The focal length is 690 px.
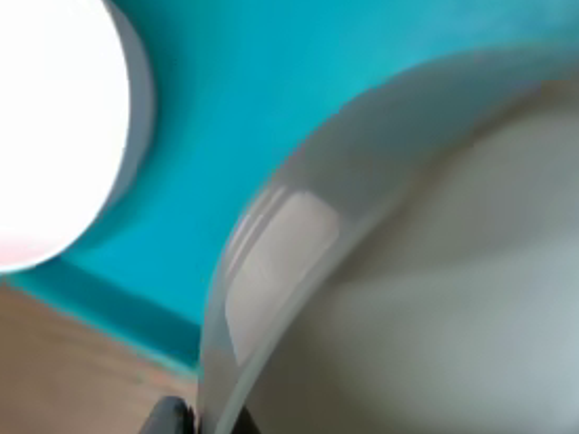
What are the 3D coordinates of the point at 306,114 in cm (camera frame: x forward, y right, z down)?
(24.5, 0.5, -3.7)

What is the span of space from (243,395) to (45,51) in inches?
8.15

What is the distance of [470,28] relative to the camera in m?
0.230

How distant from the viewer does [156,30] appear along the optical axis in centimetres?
25.3

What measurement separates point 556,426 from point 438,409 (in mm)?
24

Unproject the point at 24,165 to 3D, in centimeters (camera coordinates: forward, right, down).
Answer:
(25.8, -10.5, -2.0)

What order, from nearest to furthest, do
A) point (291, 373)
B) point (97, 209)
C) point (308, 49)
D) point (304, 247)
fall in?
point (304, 247)
point (291, 373)
point (97, 209)
point (308, 49)

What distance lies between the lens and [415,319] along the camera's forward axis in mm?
147

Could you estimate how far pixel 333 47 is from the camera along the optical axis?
240 mm

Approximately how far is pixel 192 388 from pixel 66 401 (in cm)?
6.2

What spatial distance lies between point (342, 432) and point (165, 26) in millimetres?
168

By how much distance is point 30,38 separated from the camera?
0.244 metres

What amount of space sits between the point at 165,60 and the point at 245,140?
4.4 cm

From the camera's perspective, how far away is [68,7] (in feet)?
0.756

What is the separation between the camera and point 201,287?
26.6 cm

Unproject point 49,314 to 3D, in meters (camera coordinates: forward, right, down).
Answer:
(0.289, -0.105, 0.043)

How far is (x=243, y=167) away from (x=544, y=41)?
4.26 inches

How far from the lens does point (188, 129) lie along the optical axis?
25.6cm

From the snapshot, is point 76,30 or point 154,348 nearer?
point 76,30

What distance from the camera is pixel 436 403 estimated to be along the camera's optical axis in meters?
0.152

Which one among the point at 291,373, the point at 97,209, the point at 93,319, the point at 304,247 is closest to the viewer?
the point at 304,247

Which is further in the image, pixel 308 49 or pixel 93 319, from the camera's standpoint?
pixel 93 319
